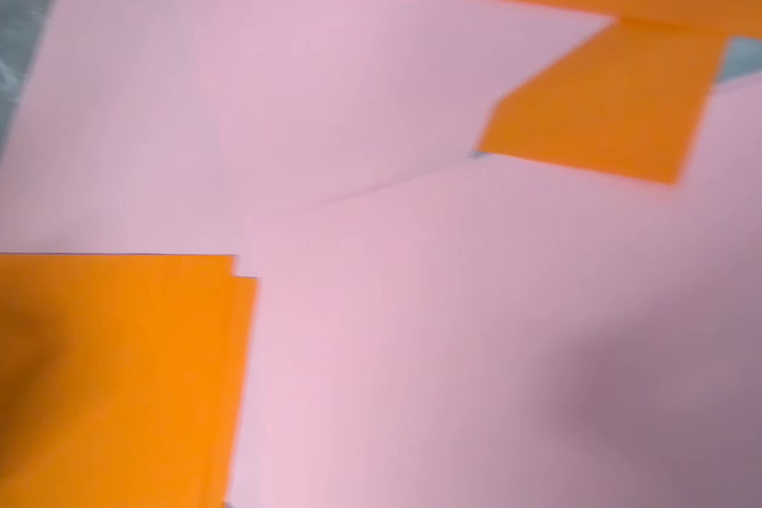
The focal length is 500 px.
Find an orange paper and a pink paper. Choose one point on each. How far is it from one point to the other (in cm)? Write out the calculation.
Orange paper: at (608, 112), depth ≈ 14.5 cm
Pink paper: at (737, 420), depth ≈ 12.2 cm
Offset across the image ≈ 8.3 cm
Depth offset = 14.5 - 12.2 = 2.3 cm
Distance = √(offset across the image² + depth offset²) = √(8.3² + 2.3²) = 8.6 cm
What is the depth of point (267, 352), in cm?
19.3
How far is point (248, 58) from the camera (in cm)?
21.6
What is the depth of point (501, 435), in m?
0.148
